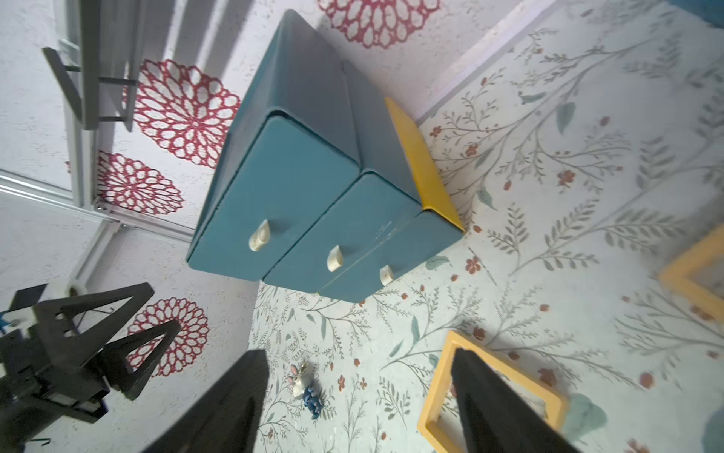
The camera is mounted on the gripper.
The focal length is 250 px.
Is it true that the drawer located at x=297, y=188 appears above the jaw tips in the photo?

yes

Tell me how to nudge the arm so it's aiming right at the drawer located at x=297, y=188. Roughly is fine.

50 mm left / 21 mm up

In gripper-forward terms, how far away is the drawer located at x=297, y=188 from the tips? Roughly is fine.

125 mm

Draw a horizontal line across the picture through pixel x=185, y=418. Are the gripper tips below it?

no

